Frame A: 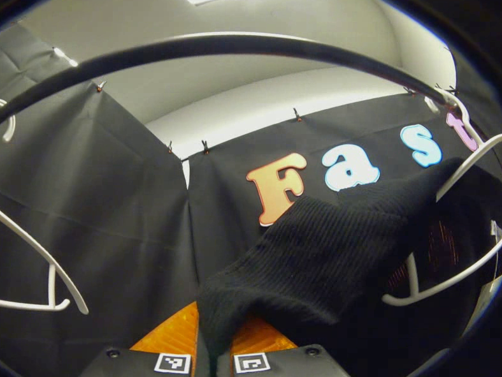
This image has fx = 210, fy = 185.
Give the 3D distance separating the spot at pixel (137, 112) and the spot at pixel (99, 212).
74.1 inches
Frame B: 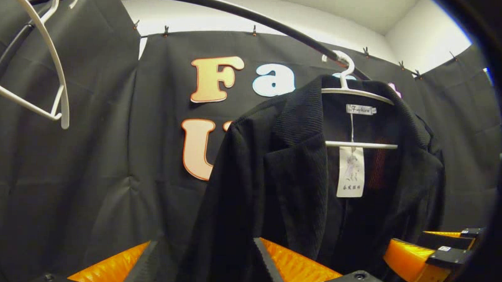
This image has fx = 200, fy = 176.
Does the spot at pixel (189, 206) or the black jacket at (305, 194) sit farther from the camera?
The spot at pixel (189, 206)
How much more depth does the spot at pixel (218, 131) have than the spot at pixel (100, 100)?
9.9 inches
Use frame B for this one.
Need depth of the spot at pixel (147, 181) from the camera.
30.3 inches
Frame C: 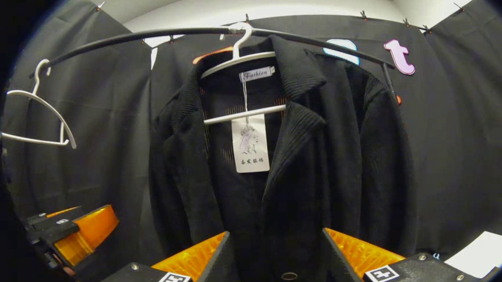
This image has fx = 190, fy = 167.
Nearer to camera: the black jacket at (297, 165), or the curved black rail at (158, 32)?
The black jacket
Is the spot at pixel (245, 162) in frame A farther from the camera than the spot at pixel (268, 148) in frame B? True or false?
True
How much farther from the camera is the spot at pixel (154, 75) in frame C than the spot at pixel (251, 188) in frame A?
8.1 inches
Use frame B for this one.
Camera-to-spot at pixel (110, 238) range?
20.8 inches
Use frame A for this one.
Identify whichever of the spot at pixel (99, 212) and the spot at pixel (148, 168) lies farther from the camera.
The spot at pixel (148, 168)
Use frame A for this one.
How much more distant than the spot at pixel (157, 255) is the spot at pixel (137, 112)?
48.3 inches
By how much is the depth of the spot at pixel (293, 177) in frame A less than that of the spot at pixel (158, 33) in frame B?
7.7 inches
